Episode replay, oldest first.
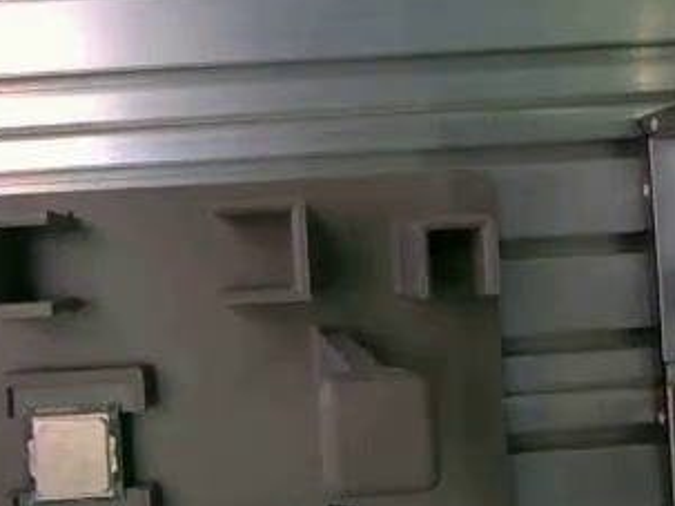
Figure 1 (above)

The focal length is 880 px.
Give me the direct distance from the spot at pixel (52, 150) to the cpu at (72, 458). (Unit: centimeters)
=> Somewhere around 12.5 cm.
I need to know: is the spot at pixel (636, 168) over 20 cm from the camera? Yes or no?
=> yes
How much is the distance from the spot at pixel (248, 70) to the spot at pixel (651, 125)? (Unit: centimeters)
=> Around 16.5 cm.
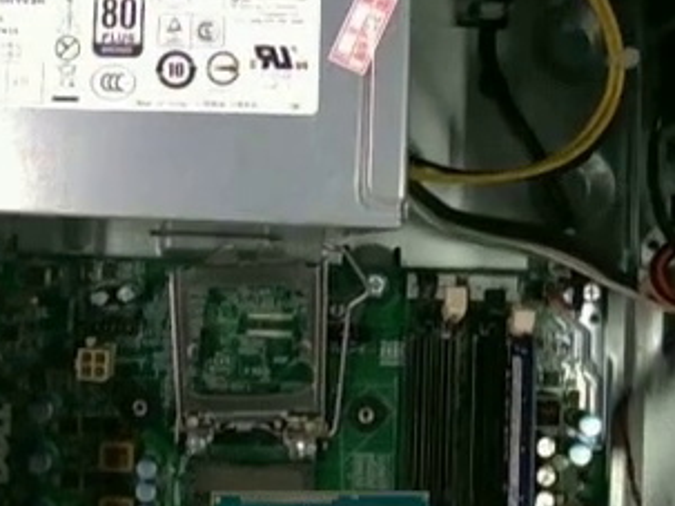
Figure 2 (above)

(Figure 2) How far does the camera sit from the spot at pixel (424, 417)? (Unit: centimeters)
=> It's 29.3 cm away.
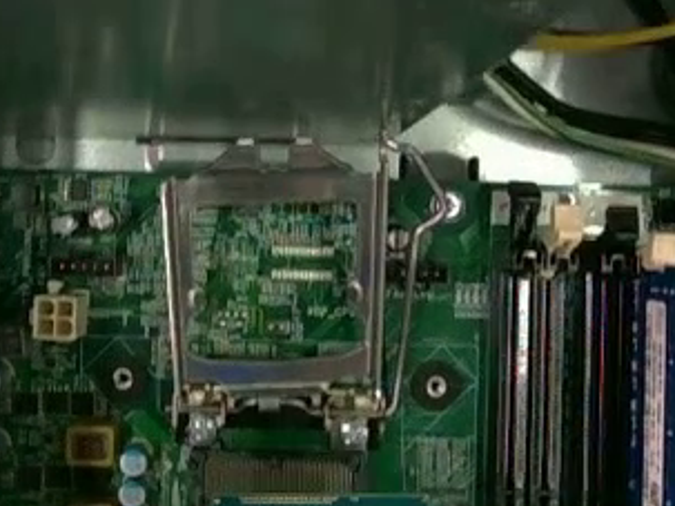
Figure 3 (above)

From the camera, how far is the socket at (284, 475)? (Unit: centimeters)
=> Estimated at 21.0 cm.
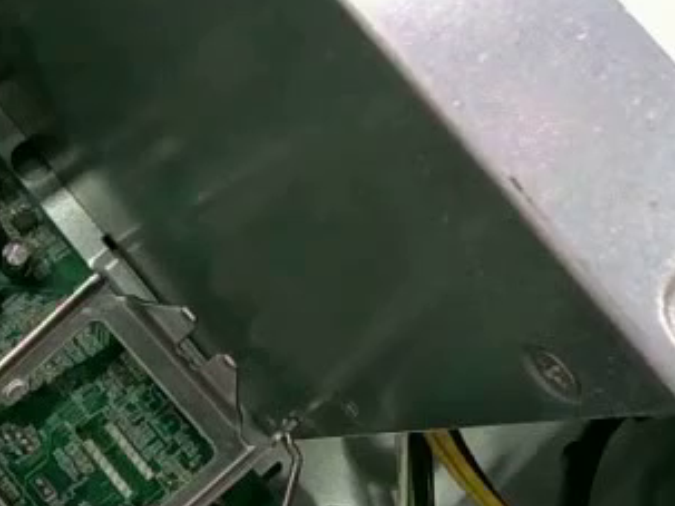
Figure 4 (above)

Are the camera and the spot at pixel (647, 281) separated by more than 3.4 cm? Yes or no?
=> yes
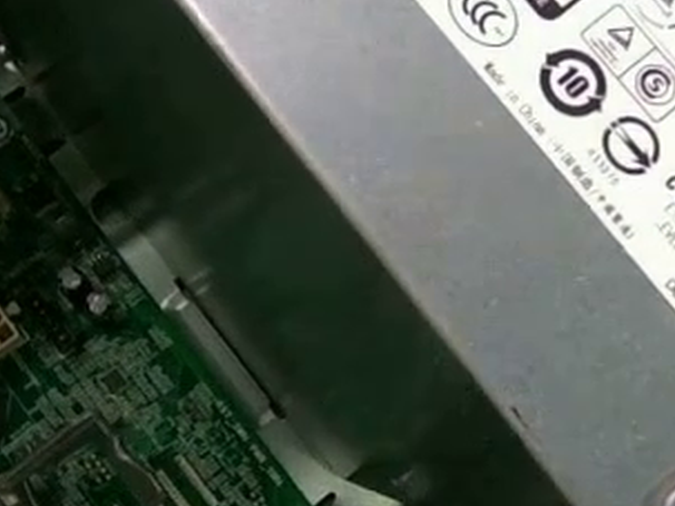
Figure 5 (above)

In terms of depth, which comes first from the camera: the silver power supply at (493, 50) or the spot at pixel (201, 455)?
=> The nearer one is the silver power supply at (493, 50).
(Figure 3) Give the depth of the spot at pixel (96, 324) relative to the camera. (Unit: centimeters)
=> Roughly 20.9 cm.
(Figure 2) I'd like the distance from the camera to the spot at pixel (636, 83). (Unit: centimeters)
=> Around 31.4 cm.
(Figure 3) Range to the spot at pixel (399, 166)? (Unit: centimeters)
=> Estimated at 21.8 cm.
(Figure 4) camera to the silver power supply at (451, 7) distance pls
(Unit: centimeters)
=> Roughly 6.8 cm.
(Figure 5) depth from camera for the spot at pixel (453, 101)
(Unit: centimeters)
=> Depth: 8.4 cm.
